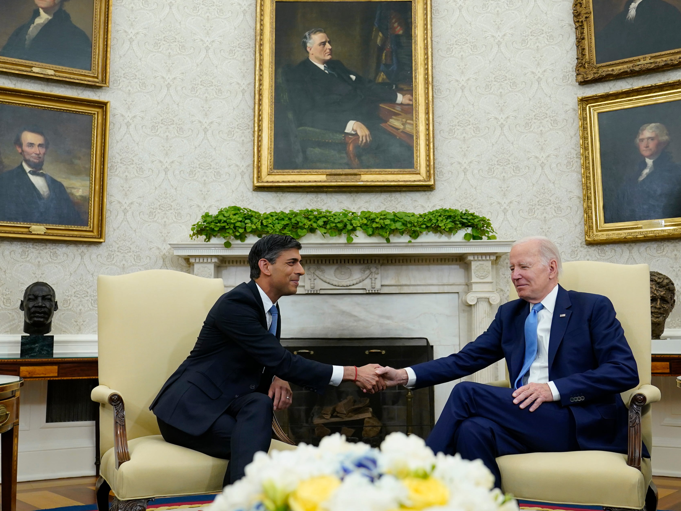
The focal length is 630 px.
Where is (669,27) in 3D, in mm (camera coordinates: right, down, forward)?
(2648, -1835, 5013)

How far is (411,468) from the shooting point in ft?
3.28

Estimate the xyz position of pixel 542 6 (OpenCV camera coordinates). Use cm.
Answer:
(176, -217, 545)

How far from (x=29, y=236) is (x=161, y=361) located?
8.15 feet

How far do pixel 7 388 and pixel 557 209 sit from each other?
4269 millimetres

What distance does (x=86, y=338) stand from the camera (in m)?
5.02

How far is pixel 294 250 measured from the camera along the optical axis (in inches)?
120

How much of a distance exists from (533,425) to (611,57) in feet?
12.4

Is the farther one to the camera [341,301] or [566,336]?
[341,301]

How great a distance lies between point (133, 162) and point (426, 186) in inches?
98.3

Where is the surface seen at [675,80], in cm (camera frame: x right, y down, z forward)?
(266, -138, 494)

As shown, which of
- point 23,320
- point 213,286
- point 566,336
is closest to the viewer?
point 566,336

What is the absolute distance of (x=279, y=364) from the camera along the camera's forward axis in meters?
2.91

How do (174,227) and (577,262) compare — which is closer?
(577,262)

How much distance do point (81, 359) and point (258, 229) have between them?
62.2 inches

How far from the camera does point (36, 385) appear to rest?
4948 millimetres

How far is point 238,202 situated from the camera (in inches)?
213

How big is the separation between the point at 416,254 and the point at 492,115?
58.0 inches

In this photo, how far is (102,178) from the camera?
17.1 feet

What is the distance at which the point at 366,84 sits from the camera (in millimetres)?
5552

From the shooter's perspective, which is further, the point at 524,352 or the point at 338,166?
the point at 338,166

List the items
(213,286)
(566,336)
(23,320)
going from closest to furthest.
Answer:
(566,336)
(213,286)
(23,320)

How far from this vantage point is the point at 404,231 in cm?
498
